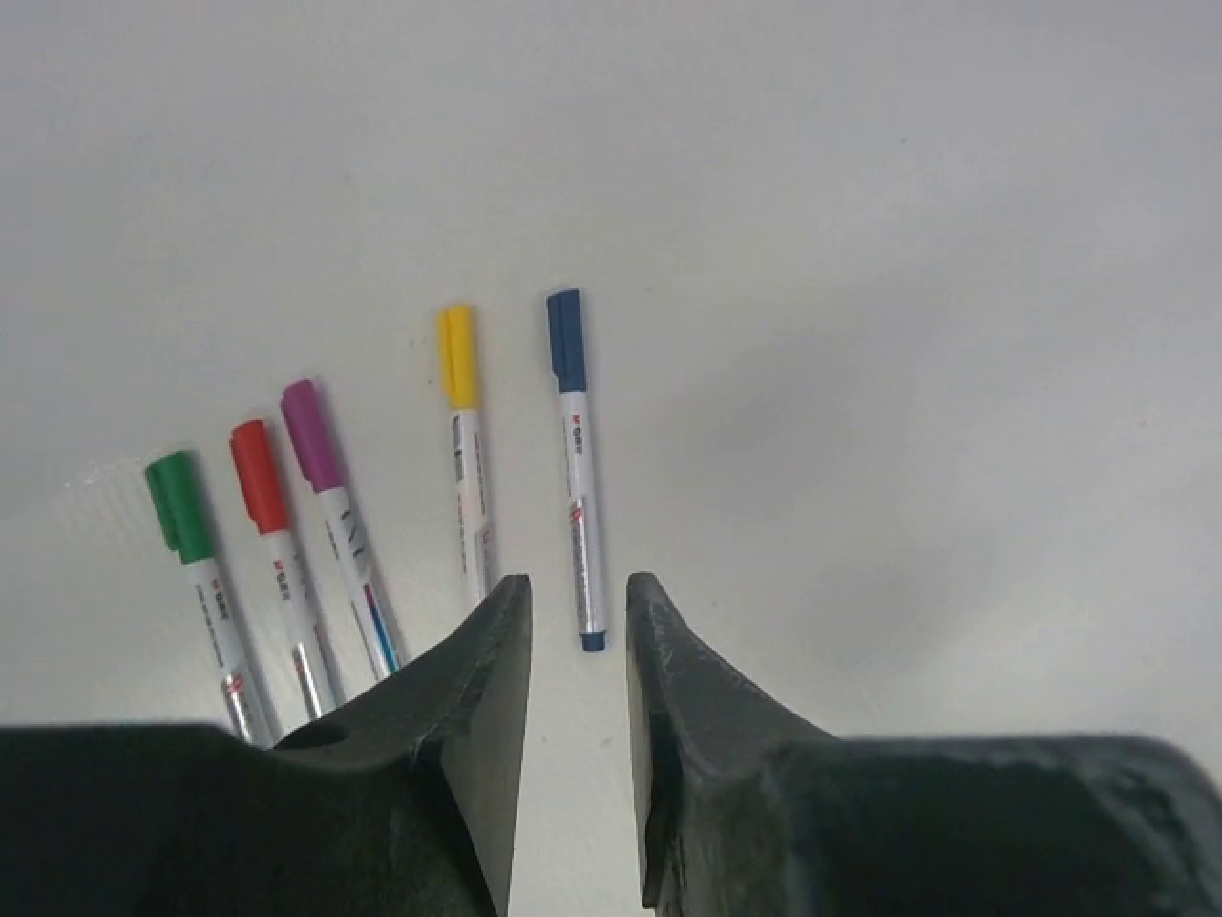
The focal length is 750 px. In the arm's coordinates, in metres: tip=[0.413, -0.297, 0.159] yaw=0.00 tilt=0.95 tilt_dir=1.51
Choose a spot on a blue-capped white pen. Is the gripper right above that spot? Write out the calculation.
Blue-capped white pen: pixel (579, 488)
Spot straight below the gripper: (559, 569)
Offset right in the picture ≈ 0.008 m
Offset up in the picture ≈ 0.032 m
Picture right, in the arm's axes = (cos(yaw), sin(yaw)) = (cos(0.00), sin(0.00)) = (1.000, 0.000)
Picture up, in the arm's axes = (-sin(yaw), cos(yaw)) = (0.000, 1.000)
Move = offset right × picture right + offset up × picture up = 0.008 × (1.000, 0.000) + 0.032 × (0.000, 1.000) = (0.008, 0.032) m
New position = tip + move = (0.413, -0.297) + (0.008, 0.032) = (0.421, -0.265) m
Distance to move = √(0.008² + 0.032²) = 0.033 m
Lined up (within 0.02 m)? 0.033 ≥ 0.02, so no
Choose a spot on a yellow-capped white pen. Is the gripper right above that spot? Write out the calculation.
Yellow-capped white pen: pixel (466, 470)
Spot straight below the gripper: (559, 569)
Offset right in the picture ≈ -0.036 m
Offset up in the picture ≈ 0.037 m
Picture right, in the arm's axes = (cos(yaw), sin(yaw)) = (cos(0.00), sin(0.00)) = (1.000, 0.000)
Picture up, in the arm's axes = (-sin(yaw), cos(yaw)) = (0.000, 1.000)
Move = offset right × picture right + offset up × picture up = -0.036 × (1.000, 0.000) + 0.037 × (0.000, 1.000) = (-0.036, 0.037) m
New position = tip + move = (0.413, -0.297) + (-0.036, 0.037) = (0.377, -0.260) m
Distance to move = √((-0.036)² + 0.037²) = 0.052 m
Lined up (within 0.02 m)? 0.052 ≥ 0.02, so no
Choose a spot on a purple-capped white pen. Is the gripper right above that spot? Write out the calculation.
Purple-capped white pen: pixel (340, 520)
Spot straight below the gripper: (559, 569)
Offset right in the picture ≈ -0.081 m
Offset up in the picture ≈ 0.018 m
Picture right, in the arm's axes = (cos(yaw), sin(yaw)) = (cos(0.00), sin(0.00)) = (1.000, 0.000)
Picture up, in the arm's axes = (-sin(yaw), cos(yaw)) = (0.000, 1.000)
Move = offset right × picture right + offset up × picture up = -0.081 × (1.000, 0.000) + 0.018 × (0.000, 1.000) = (-0.081, 0.018) m
New position = tip + move = (0.413, -0.297) + (-0.081, 0.018) = (0.332, -0.279) m
Distance to move = √((-0.081)² + 0.018²) = 0.083 m
Lined up (within 0.02 m)? 0.083 ≥ 0.02, so no
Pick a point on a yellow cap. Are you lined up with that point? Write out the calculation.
Yellow cap: pixel (455, 356)
Spot straight below the gripper: (559, 569)
Offset right in the picture ≈ -0.041 m
Offset up in the picture ≈ 0.081 m
Picture right, in the arm's axes = (cos(yaw), sin(yaw)) = (cos(0.00), sin(0.00)) = (1.000, 0.000)
Picture up, in the arm's axes = (-sin(yaw), cos(yaw)) = (0.000, 1.000)
Move = offset right × picture right + offset up × picture up = -0.041 × (1.000, 0.000) + 0.081 × (0.000, 1.000) = (-0.041, 0.081) m
New position = tip + move = (0.413, -0.297) + (-0.041, 0.081) = (0.372, -0.216) m
Distance to move = √((-0.041)² + 0.081²) = 0.091 m
Lined up (within 0.02 m)? 0.091 ≥ 0.02, so no
